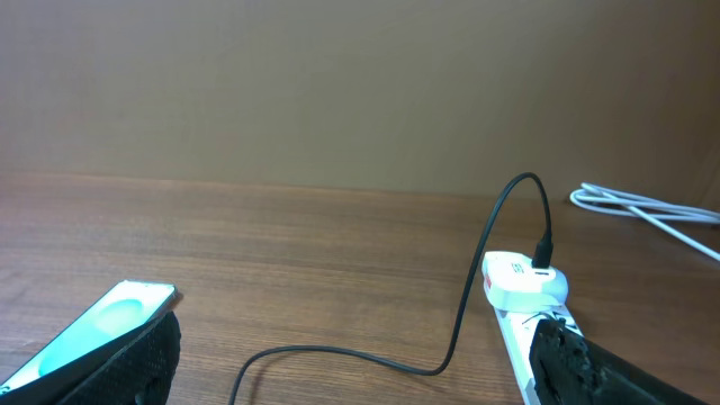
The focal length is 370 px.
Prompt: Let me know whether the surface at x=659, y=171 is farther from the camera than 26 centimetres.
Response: Yes

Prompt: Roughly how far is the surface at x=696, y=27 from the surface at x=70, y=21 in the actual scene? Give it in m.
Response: Roughly 0.921 metres.

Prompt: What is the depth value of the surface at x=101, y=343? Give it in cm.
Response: Approximately 31.4 centimetres.

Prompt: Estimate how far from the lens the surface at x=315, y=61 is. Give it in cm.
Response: It's roughly 56.2 centimetres from the lens.

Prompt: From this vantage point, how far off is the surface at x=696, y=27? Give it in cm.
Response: The depth is 50.1 centimetres.

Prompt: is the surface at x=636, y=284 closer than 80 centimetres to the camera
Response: Yes

